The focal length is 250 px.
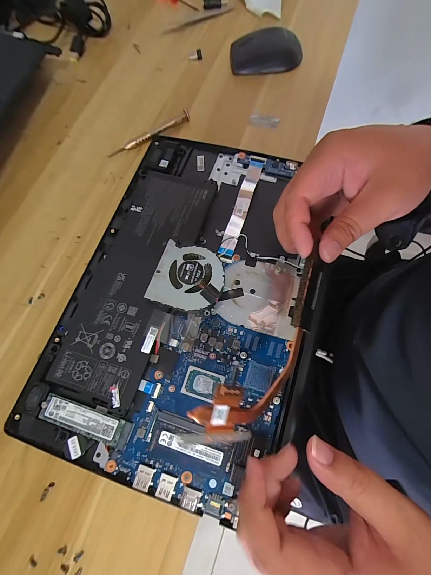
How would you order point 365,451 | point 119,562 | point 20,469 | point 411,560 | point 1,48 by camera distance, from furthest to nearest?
point 1,48
point 365,451
point 20,469
point 119,562
point 411,560

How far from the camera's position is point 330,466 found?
12.7 centimetres

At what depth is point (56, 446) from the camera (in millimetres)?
217

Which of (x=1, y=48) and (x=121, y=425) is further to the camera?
(x=1, y=48)

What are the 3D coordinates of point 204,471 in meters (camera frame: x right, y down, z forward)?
(-0.008, 0.154, 0.199)

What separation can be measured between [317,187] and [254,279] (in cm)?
10.6

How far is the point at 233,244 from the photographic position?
274mm

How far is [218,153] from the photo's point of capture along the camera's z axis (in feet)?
1.062

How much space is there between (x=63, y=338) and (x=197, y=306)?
13.7 centimetres

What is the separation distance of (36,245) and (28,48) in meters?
0.289

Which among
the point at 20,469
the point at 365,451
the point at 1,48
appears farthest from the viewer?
the point at 1,48

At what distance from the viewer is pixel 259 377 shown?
224 millimetres

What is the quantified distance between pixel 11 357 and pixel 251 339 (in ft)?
0.784

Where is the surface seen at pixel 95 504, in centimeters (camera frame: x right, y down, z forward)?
(-9.9, 18.1, 20.1)

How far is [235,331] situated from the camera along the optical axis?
0.241m

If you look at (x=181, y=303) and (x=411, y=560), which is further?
(x=181, y=303)

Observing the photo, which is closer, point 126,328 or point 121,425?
point 121,425

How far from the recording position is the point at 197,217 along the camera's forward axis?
28.6 cm

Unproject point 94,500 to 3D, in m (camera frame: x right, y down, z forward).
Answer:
(-0.101, 0.179, 0.203)

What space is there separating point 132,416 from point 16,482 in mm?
112

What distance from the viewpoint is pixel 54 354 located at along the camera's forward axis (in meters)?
0.246

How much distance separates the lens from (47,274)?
0.939ft

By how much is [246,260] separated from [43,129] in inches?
12.89
